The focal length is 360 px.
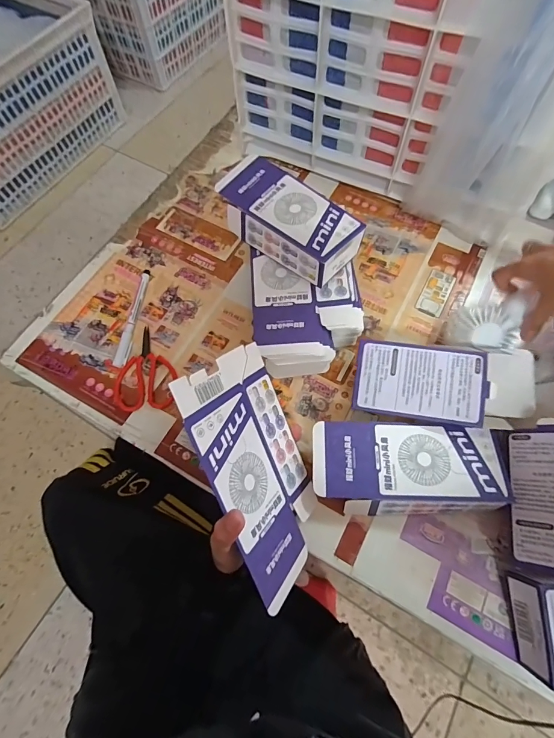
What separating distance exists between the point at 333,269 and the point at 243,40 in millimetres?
315

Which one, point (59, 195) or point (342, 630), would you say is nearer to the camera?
point (342, 630)

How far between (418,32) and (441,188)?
0.155m

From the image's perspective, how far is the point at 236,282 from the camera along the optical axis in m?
0.506

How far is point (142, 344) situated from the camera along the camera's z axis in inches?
18.24

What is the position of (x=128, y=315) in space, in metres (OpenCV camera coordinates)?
(-0.198, -0.071, 0.480)

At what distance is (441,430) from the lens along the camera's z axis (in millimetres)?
381

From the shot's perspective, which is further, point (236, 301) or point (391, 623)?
point (391, 623)

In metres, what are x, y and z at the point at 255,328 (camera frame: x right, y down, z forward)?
(-0.026, -0.049, 0.432)

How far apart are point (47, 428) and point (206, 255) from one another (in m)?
0.962

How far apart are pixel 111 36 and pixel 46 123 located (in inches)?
25.76

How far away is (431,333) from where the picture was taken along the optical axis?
477mm

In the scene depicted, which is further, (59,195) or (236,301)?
(59,195)

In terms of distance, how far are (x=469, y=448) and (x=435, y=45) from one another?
1.368 feet

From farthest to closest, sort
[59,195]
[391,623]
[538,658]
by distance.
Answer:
[59,195], [391,623], [538,658]

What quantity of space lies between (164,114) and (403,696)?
7.468ft

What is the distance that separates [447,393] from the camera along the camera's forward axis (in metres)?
0.374

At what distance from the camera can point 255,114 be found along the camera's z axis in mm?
544

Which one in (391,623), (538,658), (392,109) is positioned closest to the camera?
(538,658)

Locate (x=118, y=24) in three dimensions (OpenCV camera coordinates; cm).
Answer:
(-70.6, -153.4, 160.0)

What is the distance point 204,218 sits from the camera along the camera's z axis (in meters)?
0.553

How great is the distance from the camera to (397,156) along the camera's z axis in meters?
0.484

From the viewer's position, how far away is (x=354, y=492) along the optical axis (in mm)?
362
